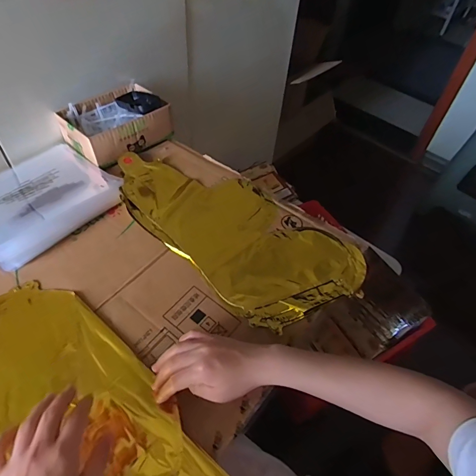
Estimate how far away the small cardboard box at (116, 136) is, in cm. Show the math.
Edge pixels: (64, 141), (169, 106)
Actual size ≈ 22.2 cm
Size in the image = √((169 − 64)² + (141 − 106)²) = 111 px
Focal length ≈ 360 px
Distance = focal length × actual size / size in the image = 360 × 22.2 / 111 = 72.0 cm
